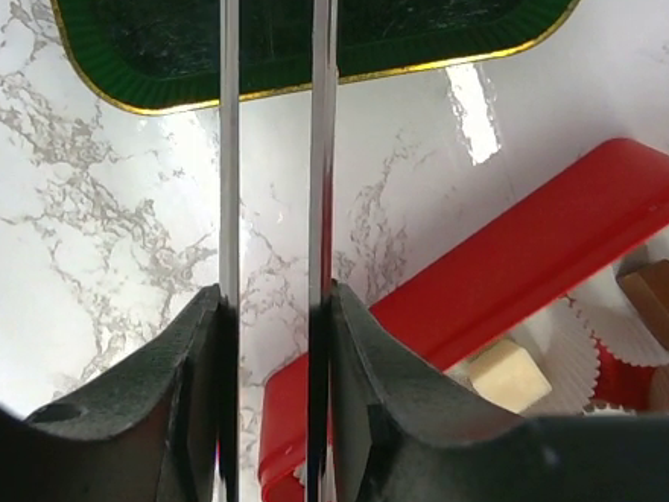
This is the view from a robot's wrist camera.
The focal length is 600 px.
Judged from the camera's view, is the sentence 'the cream cube at (x=507, y=376) is not on the gripper's right' false or true?
Options: false | true
false
Of the two upright gridlines in a rule-of-thirds overlay, which one, left or right, is more distant from the red box at (x=628, y=189)?
Options: left | right
left
If the image were rotated a full 360 degrees, which side would the cream cube at (x=507, y=376) be on, left or right?
Options: left | right
right
